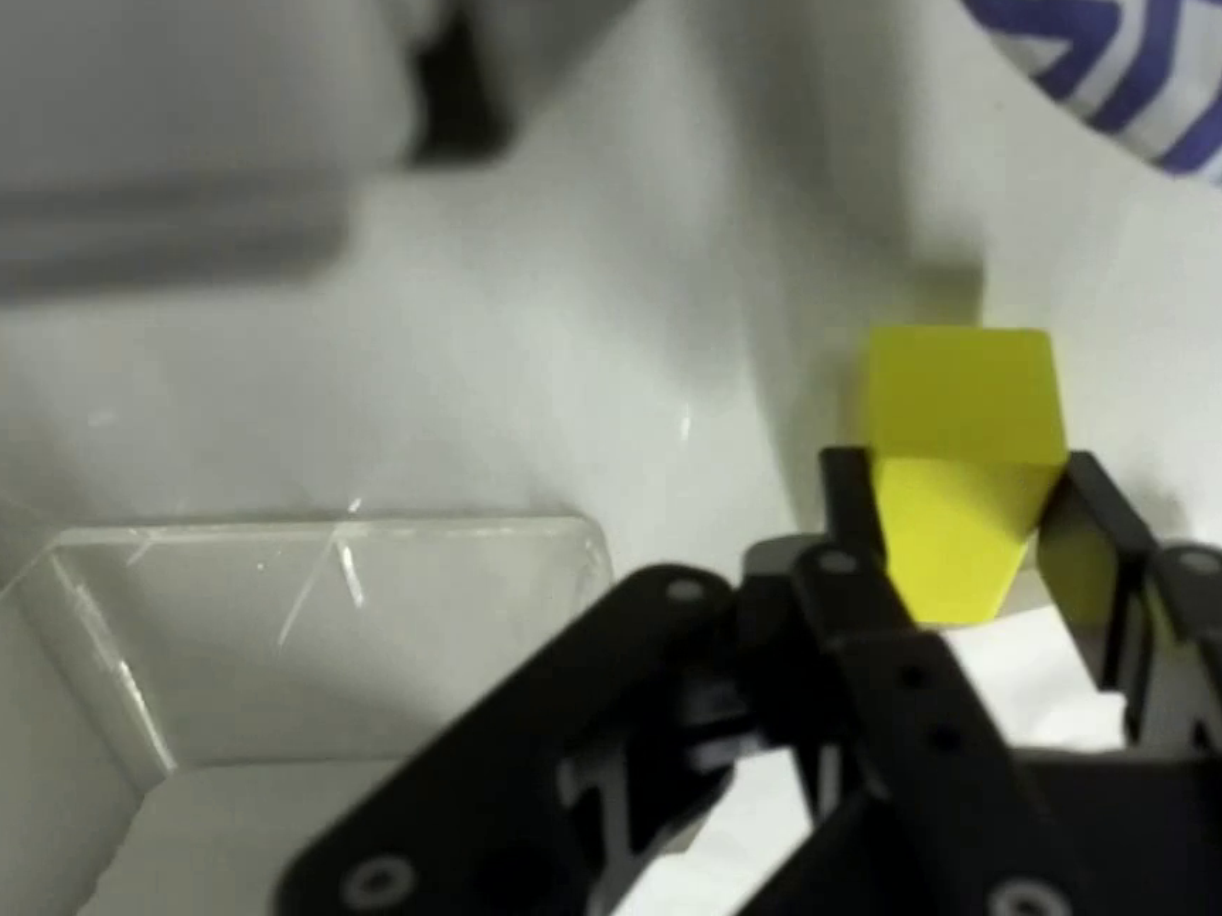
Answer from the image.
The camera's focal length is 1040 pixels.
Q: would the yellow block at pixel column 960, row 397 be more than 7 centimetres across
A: no
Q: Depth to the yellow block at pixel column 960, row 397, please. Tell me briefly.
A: The depth of the yellow block at pixel column 960, row 397 is 16.0 centimetres.
